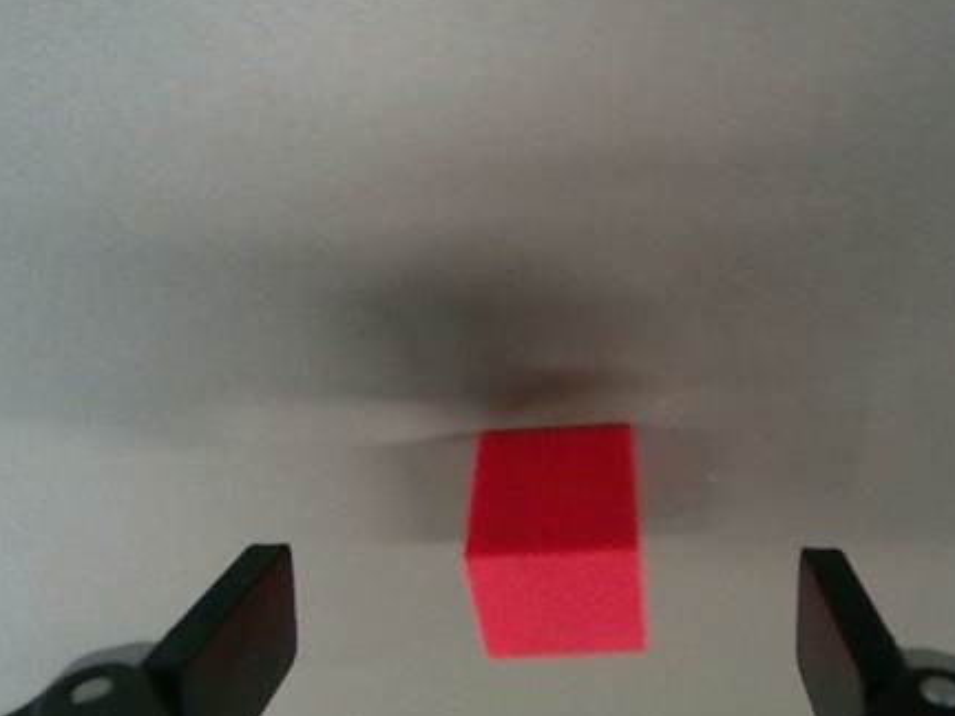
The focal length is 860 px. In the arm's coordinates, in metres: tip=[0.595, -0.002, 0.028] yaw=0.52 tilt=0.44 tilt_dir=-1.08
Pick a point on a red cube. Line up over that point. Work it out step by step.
Red cube: at (555, 540)
Going straight down, the gripper lands at: (549, 584)
Gap right in the image ≈ 0.001 m
Gap up in the image ≈ 0.008 m
Image right, in the arm's axes = (cos(yaw), sin(yaw)) = (cos(0.52), sin(0.52)) = (0.868, 0.497)
Image up, in the arm's axes = (-sin(yaw), cos(yaw)) = (-0.497, 0.868)
Move = gap right × image right + gap up × image up = 0.001 × (0.868, 0.497) + 0.008 × (-0.497, 0.868) = (-0.003, 0.007) m
Goal = tip + move = (0.595, -0.002) + (-0.003, 0.007) = (0.592, 0.005) m
Distance to move = √((-0.003)² + 0.007²) = 0.008 m
Lined up before moving (within 0.02 m)? 0.008 < 0.02, so yes
